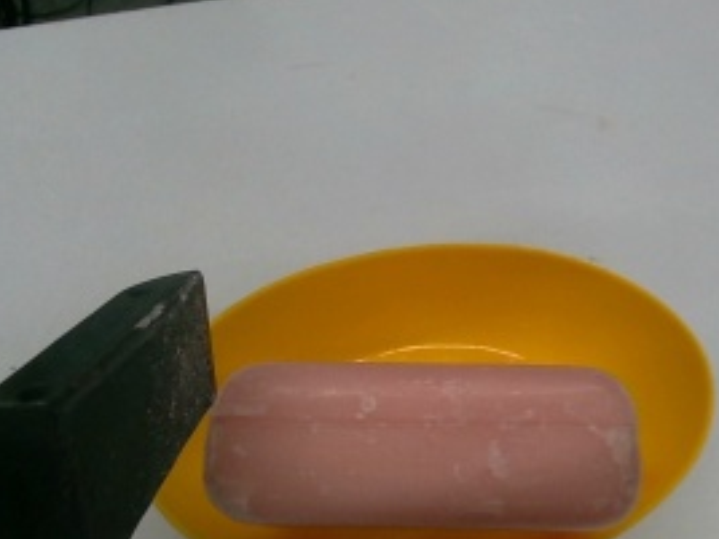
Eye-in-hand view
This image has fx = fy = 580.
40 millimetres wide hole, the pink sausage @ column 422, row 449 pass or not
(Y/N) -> Y
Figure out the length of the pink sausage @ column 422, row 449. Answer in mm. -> ~74 millimetres
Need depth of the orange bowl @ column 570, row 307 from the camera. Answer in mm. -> ~154 millimetres
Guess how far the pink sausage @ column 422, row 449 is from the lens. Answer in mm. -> ~100 millimetres
